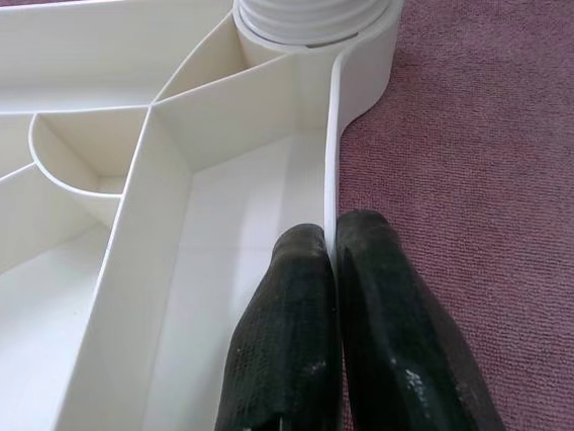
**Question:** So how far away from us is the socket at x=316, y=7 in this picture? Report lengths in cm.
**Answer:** The camera sees the socket at x=316, y=7 at a depth of 12.6cm.

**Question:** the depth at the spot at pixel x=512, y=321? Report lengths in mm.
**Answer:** The spot at pixel x=512, y=321 has a depth from the camera of 108mm.

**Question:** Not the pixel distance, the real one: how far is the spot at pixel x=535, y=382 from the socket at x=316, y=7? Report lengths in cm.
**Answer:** The Euclidean distance from the spot at pixel x=535, y=382 to the socket at x=316, y=7 measures 12.1cm.

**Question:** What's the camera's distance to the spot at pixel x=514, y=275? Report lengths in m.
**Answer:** From the lens, the spot at pixel x=514, y=275 is about 0.114m away.

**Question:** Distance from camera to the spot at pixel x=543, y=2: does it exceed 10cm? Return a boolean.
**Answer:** True

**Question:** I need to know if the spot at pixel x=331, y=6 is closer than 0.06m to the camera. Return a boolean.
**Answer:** False

